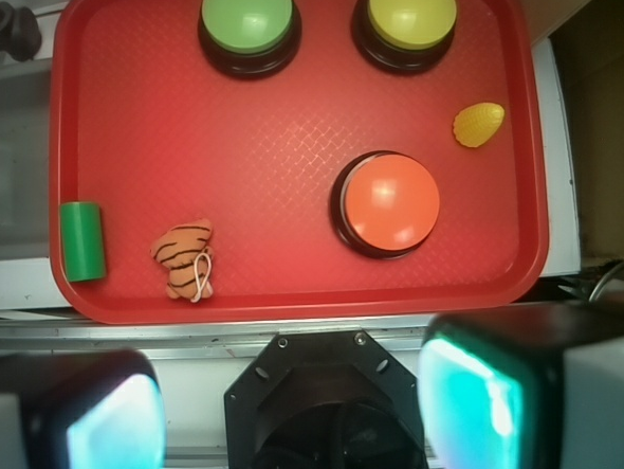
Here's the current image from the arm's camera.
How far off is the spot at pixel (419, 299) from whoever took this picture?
about 27.8 cm
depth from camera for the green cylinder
about 25.5 cm
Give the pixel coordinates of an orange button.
(392, 202)
